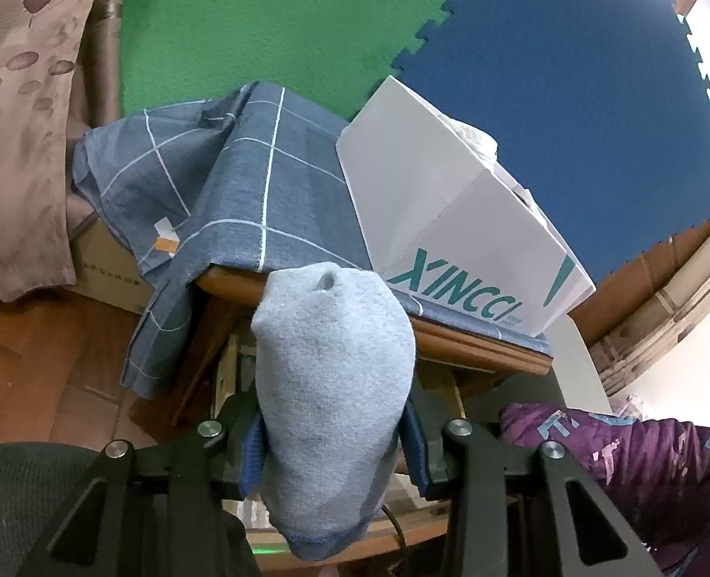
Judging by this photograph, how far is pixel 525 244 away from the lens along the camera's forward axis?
0.750 feet

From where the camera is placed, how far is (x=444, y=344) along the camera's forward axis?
0.891 feet

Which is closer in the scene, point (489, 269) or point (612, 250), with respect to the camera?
point (489, 269)

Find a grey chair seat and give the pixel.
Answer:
(8,493)

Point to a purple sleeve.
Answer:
(627, 458)

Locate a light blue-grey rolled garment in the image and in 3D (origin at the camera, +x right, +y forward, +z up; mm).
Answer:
(335,362), at (-5, 78, -18)

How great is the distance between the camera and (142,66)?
0.38 m

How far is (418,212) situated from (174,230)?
38.6 cm

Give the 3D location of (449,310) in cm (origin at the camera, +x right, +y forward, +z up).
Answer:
(8.4, 27.8, -2.0)

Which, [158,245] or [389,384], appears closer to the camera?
[389,384]

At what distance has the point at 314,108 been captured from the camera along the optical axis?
1.396 feet

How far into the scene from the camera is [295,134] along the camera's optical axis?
1.066ft

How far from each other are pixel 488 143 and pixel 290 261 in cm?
23.0

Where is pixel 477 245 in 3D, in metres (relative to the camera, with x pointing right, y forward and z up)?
(0.090, 0.224, 0.031)

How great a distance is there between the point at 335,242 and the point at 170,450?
19.1 centimetres

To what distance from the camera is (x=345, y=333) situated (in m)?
0.08

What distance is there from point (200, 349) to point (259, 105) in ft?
0.94

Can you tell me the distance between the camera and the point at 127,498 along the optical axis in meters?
0.05

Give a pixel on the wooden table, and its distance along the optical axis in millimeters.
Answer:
(471, 343), 289 millimeters

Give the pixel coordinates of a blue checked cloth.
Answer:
(245, 179)

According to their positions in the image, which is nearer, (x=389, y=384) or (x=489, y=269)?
(x=389, y=384)

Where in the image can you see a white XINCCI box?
(455, 237)

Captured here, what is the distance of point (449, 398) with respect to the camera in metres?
0.49
